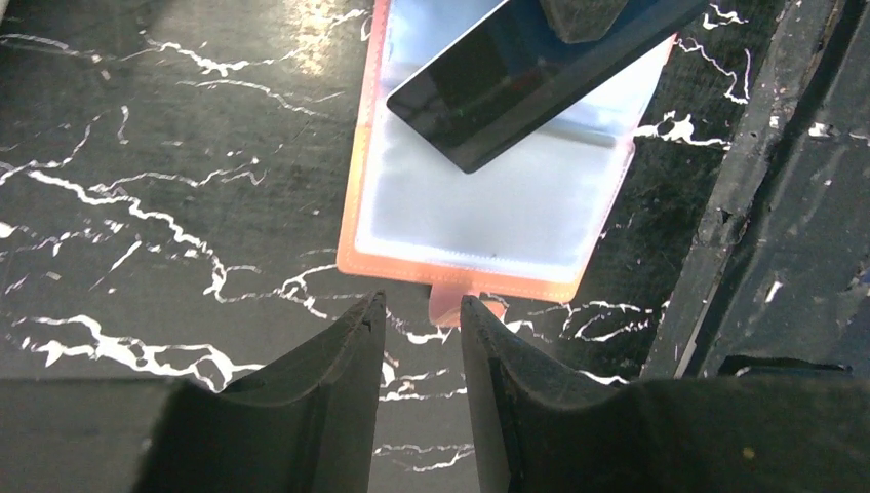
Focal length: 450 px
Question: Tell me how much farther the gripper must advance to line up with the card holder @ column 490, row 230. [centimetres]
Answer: 4 centimeters.

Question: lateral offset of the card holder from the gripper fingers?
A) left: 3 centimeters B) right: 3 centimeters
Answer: B)

